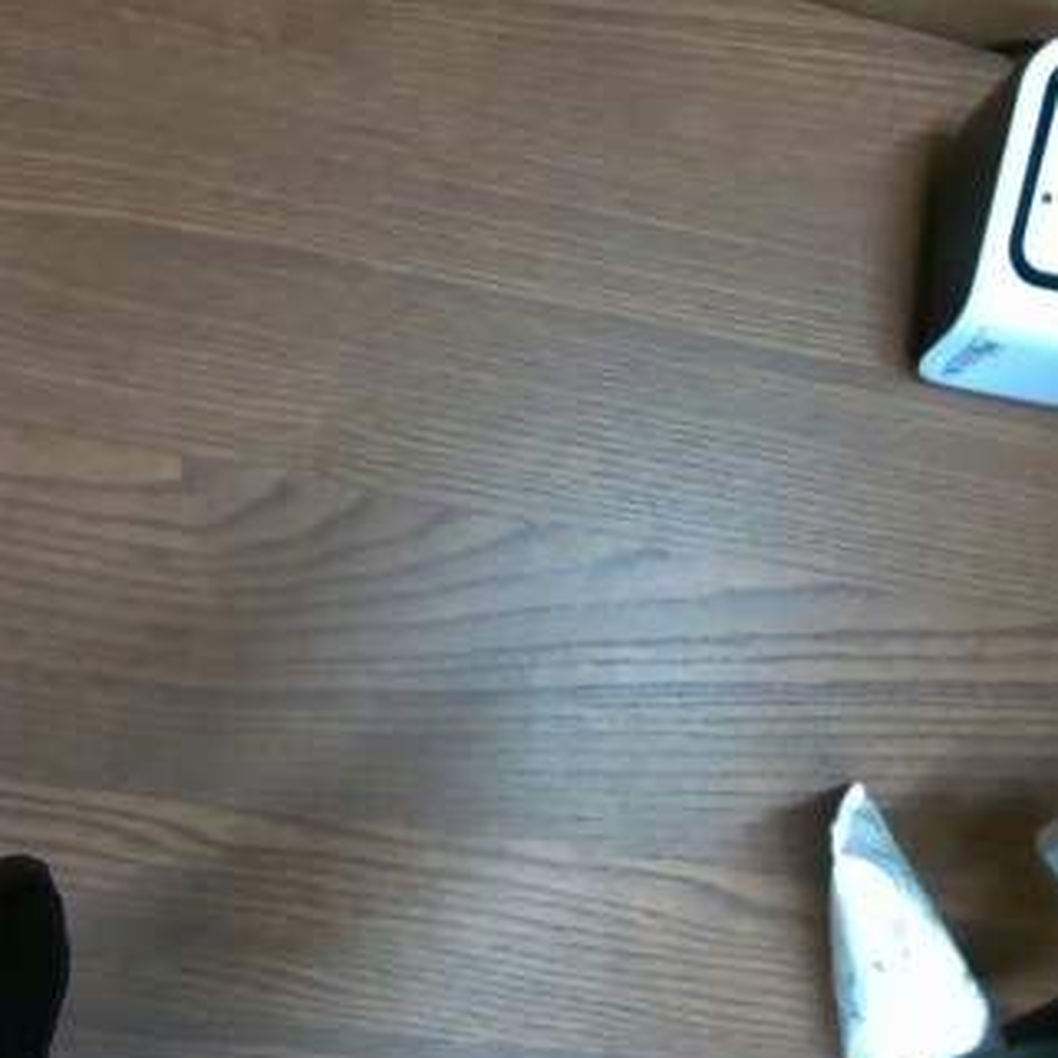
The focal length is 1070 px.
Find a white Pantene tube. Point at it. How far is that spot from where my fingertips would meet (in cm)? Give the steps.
Where the fingertips would meet: at (600, 919), depth ~ 9.5 cm
White Pantene tube: at (914, 1013), depth ~ 39.0 cm
Forward = object depth - fingertip depth = 39.0 - 9.5 = 29.5 cm
Right of the fingertips ~ 11.2 cm
Down from the fingertips ~ 13.9 cm
Distance = sqrt(forward**2 + right**2 + down**2) = sqrt(29.5**2 + 11.2**2 + 13.9**2) = 34.5 cm
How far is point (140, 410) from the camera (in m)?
0.397
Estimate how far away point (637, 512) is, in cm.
42.7
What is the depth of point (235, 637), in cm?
39.1
